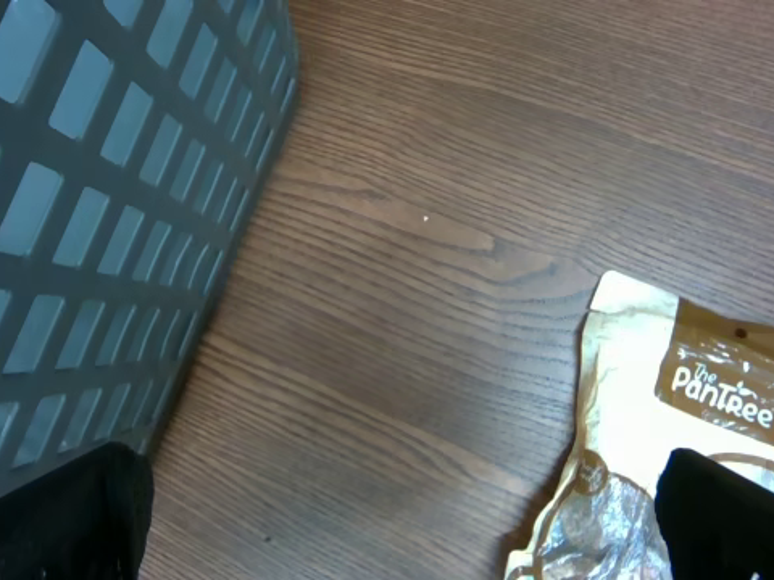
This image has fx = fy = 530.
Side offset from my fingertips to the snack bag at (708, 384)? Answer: right 0.167 m
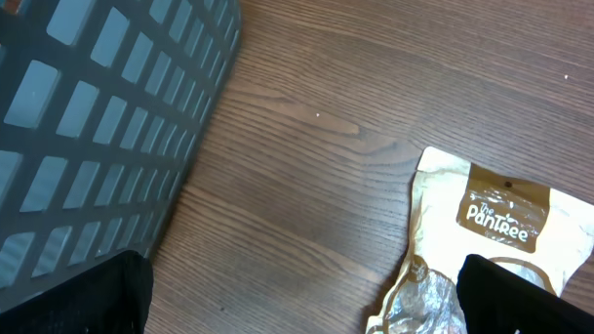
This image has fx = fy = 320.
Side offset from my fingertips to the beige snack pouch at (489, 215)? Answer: right 0.166 m
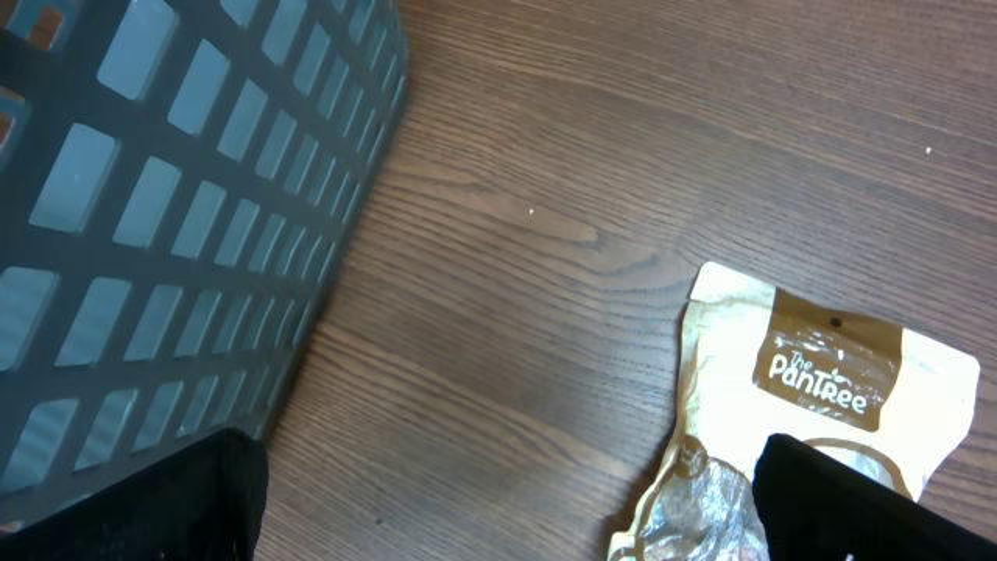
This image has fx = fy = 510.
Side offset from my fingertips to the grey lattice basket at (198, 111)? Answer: left 0.091 m
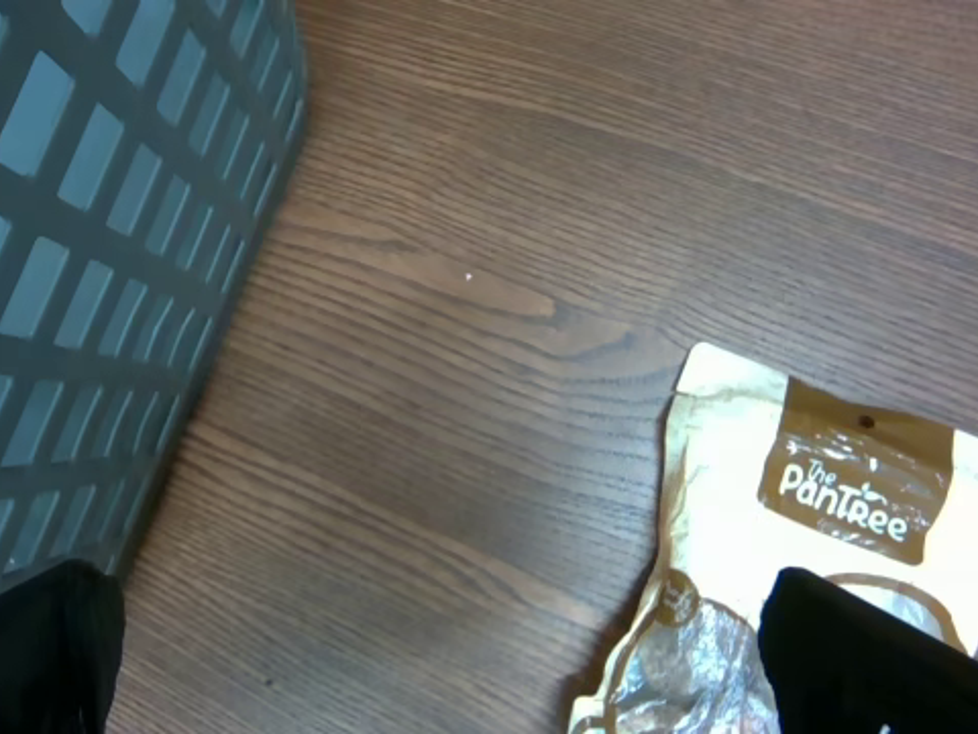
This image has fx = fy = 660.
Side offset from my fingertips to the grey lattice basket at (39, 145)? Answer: left 0.090 m
